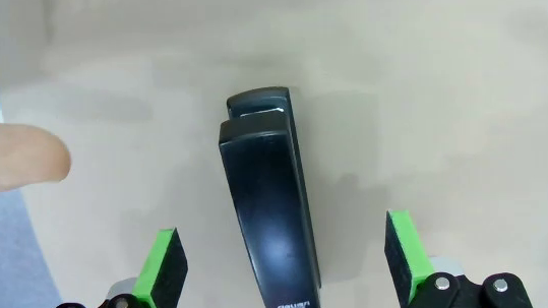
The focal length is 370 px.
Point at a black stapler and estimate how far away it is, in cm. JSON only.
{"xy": [268, 210], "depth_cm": 14.4}
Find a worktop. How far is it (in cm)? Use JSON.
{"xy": [387, 28], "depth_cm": 18.3}
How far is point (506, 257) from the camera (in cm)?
20.1
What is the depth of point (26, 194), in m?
0.209
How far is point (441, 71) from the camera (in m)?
0.185
